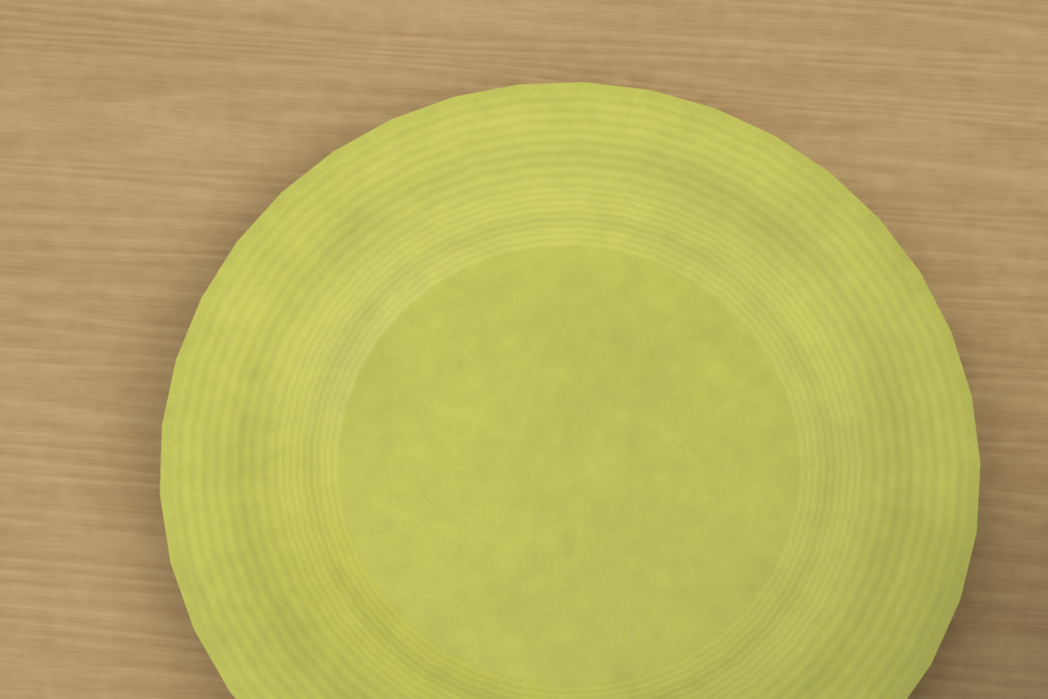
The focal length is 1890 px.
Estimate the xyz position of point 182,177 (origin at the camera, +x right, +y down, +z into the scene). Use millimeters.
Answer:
(-106, -54, 586)

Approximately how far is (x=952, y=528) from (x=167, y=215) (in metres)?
0.25

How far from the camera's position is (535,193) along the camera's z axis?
1.883 ft

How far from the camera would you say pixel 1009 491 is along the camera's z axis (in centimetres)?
55.0

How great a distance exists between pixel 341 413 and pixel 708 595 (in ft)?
0.39

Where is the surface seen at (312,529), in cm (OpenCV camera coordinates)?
(-6.0, 5.1, 53.9)

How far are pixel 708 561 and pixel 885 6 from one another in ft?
0.64

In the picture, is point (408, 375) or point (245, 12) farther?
point (245, 12)

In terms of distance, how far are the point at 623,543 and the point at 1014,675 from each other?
0.380 ft

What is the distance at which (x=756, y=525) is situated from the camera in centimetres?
54.2

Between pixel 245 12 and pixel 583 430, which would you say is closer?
pixel 583 430

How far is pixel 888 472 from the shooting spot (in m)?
0.54

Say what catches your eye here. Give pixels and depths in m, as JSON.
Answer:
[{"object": "plate", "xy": [569, 420], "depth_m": 0.554}]

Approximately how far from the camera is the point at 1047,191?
58.4 cm

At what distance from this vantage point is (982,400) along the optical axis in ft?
1.84

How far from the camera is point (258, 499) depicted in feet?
1.76

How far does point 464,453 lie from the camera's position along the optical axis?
21.66 inches

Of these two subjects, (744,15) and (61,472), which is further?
(744,15)
